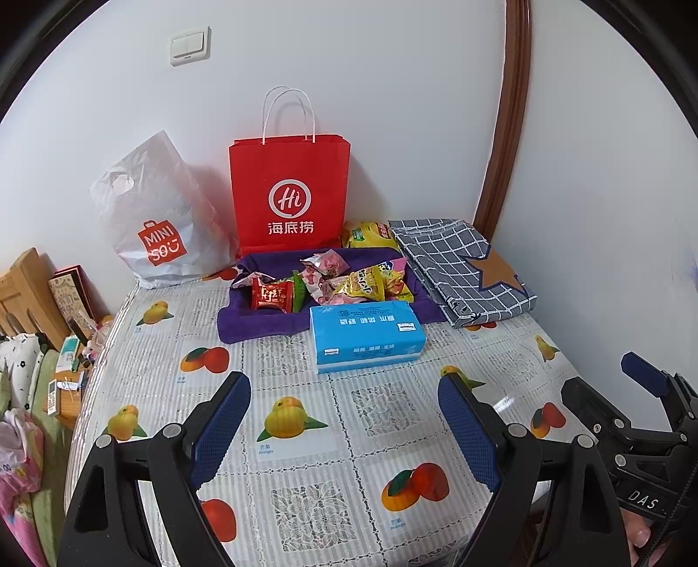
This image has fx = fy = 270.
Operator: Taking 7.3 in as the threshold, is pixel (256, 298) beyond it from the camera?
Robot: Yep
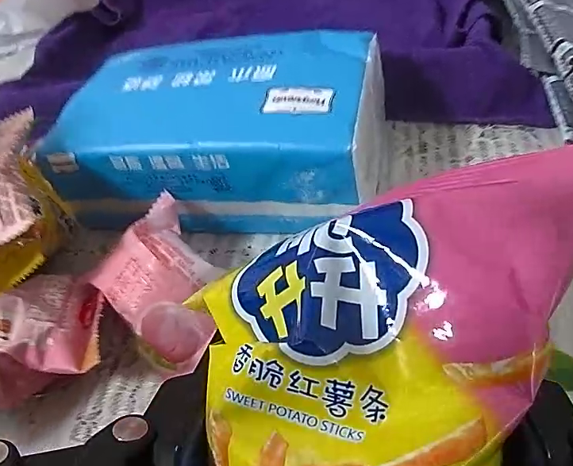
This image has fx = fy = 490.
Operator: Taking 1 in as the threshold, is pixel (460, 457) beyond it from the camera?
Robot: Yep
